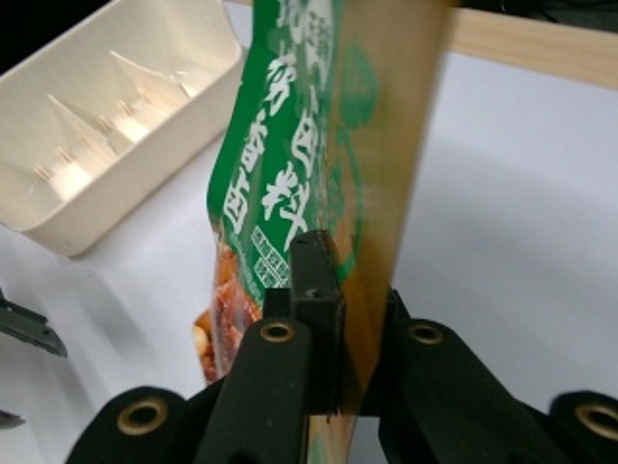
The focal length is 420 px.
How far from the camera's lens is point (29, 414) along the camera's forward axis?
0.837ft

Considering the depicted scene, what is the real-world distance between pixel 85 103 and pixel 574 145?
1.318 ft

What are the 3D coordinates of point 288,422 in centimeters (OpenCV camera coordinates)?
(-0.3, 2.3, 5.1)

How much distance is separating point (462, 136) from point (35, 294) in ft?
1.113

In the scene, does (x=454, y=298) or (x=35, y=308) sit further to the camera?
(x=35, y=308)

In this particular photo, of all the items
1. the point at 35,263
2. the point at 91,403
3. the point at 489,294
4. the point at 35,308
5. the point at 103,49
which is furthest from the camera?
the point at 103,49

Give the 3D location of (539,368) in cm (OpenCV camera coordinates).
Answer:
(10.7, 6.3, 20.1)

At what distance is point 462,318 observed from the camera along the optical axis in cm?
22.3

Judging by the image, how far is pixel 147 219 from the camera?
33.0 centimetres

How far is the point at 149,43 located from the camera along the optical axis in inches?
15.98

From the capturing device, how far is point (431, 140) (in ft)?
0.983

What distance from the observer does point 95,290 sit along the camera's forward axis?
301 mm

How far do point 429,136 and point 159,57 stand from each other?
0.287 meters

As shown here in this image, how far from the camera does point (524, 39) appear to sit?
1.234 ft

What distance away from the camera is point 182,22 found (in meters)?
0.396

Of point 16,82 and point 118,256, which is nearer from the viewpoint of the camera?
point 118,256

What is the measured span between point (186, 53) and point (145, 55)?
0.132 ft

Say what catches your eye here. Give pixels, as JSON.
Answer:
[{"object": "pouch", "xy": [309, 163]}]
